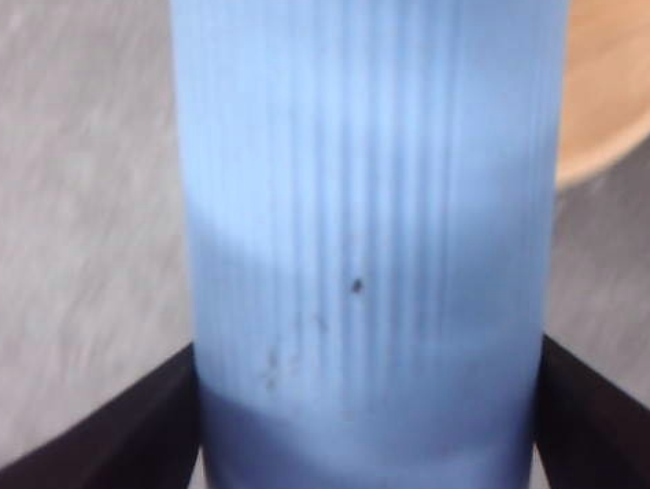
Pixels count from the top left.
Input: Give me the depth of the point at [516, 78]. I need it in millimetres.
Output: The point at [516, 78] sits about 79 millimetres away.
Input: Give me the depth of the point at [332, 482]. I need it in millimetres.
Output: The point at [332, 482] sits about 88 millimetres away.
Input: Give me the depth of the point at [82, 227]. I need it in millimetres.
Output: The point at [82, 227] sits about 324 millimetres away.
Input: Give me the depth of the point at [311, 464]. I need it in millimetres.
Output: The point at [311, 464] sits about 88 millimetres away.
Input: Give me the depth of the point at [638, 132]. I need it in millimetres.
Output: The point at [638, 132] sits about 229 millimetres away.
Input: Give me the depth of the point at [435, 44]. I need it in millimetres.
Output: The point at [435, 44] sits about 74 millimetres away.
